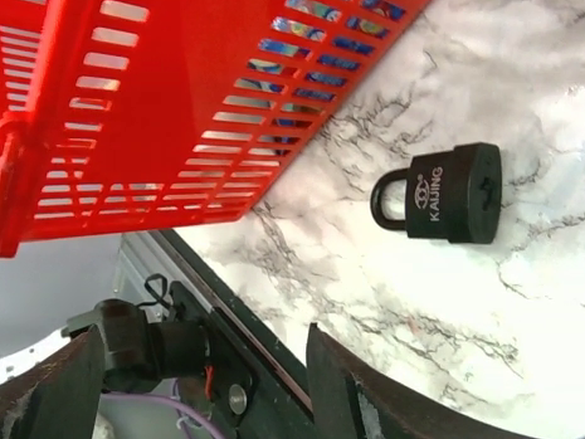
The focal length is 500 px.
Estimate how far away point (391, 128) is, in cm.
34.8
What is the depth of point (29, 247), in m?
0.708
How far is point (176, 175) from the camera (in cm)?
38.3
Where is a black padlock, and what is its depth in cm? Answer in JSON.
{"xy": [452, 185], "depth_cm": 27.8}
